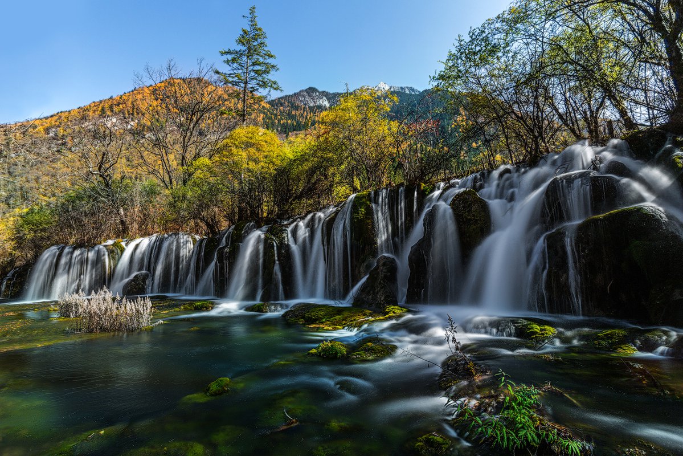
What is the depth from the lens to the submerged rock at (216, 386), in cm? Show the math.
Edge pixels: (205, 392), (231, 381)
Real size across the line of sight ~ 39.4 cm
Apparent size = sqrt((231 - 205)**2 + (392 - 381)**2) = 28 px
Focal length ~ 300 px
Distance from the camera = focal length * real size / apparent size = 300 * 39.4 / 28 = 422.1 cm
